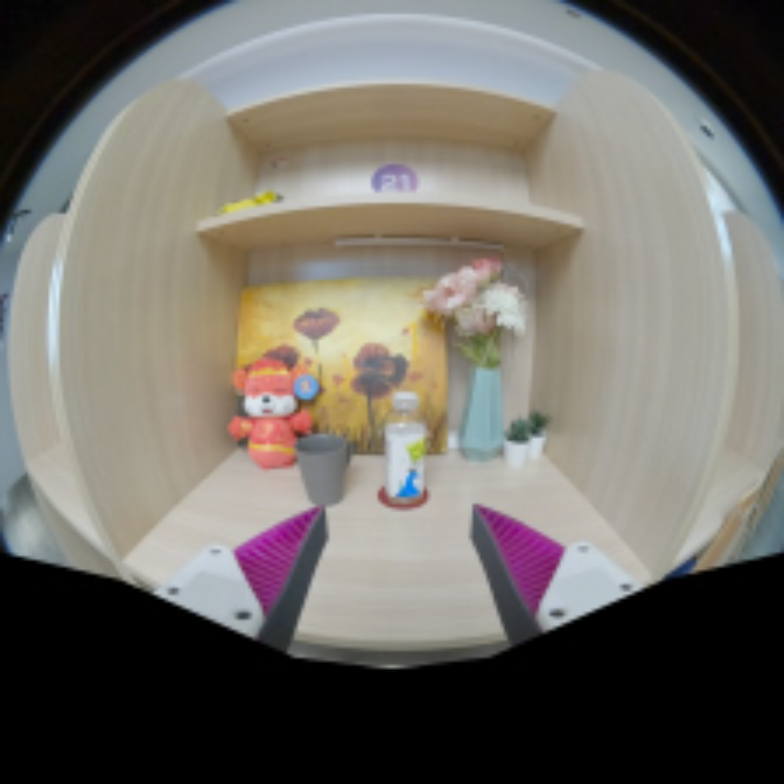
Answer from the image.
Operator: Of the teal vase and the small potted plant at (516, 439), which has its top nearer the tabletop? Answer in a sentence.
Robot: It's the small potted plant.
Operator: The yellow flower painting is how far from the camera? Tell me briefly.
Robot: Roughly 67.0 cm from the viewpoint.
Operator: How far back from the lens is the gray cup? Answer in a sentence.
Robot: The camera is 44.3 cm from the gray cup.
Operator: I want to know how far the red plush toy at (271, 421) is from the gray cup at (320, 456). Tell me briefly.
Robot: Somewhere around 20.3 cm.
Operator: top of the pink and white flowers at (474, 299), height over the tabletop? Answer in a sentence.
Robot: Its top is 39.9 cm up.
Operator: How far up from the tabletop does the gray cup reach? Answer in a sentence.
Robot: I'd say 10.4 cm.
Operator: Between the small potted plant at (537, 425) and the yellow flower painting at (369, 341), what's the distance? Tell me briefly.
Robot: Roughly 42.7 cm.
